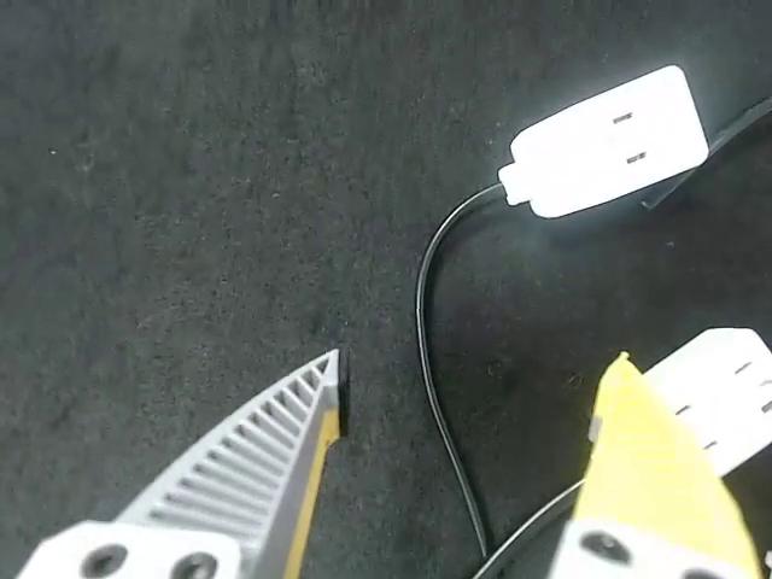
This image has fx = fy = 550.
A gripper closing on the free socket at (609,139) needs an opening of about 29 millimetres.
